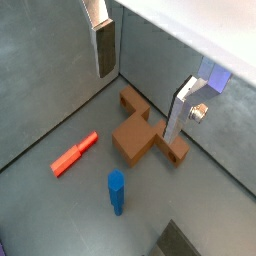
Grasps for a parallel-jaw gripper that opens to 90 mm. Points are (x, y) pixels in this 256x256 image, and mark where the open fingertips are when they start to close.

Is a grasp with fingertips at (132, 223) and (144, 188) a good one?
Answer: No

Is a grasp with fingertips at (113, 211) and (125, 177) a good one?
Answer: Yes

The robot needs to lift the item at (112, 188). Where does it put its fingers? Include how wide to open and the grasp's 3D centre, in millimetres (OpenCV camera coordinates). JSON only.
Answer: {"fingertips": [[101, 194], [131, 190]], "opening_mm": 42, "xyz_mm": [-12, 68, 222]}

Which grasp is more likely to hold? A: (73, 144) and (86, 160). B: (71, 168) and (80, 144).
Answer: A

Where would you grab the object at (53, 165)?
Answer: [[71, 146], [81, 166]]

